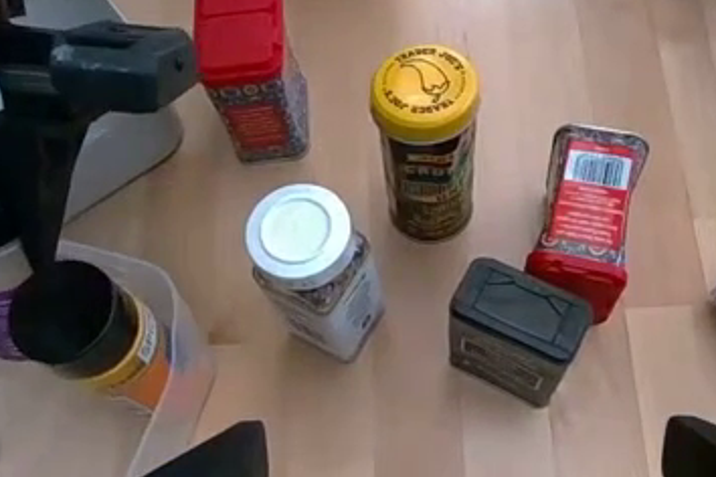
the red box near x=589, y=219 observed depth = 12.2 in
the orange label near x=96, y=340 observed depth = 10.3 in
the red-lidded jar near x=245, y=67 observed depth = 13.3 in
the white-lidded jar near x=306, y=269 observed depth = 10.6 in
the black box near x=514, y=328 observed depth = 11.1 in
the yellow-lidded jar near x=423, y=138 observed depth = 11.6 in
